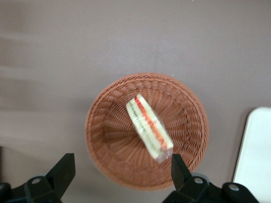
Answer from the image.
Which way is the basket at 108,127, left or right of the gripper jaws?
left
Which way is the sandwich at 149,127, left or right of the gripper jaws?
right
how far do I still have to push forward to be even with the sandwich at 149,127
about 177 mm
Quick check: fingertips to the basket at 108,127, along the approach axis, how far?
about 264 mm
